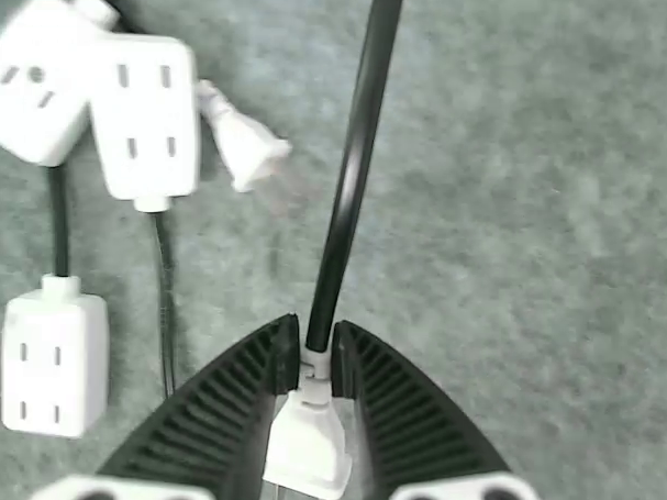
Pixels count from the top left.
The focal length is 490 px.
> I'm wondering how far the surface at x=522, y=126 is from the loose plug at x=244, y=145.
Roughly 10.3 cm in a straight line.
> How far back from the lens is the loose plug at x=244, y=145?
17.7 cm from the camera.
> the depth at the surface at x=407, y=412?
It's roughly 9.6 cm from the lens.
> More than 28 cm between the camera and the surface at x=500, y=85? (yes/no)
no
